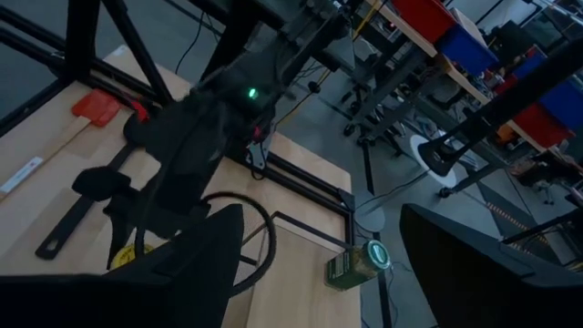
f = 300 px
Which way should you move, and how far in each direction, so you point directly at the green-lidded jar in cm?
7.9 cm to the right, 23.9 cm down
I want to touch the lid at (377,251). How should I move, in my own frame in cm?
11.1 cm to the right, 21.5 cm down, 26.8 cm forward
How far must the jaws travel forward to reach the level of the green-lidded jar in cm?
26.1 cm
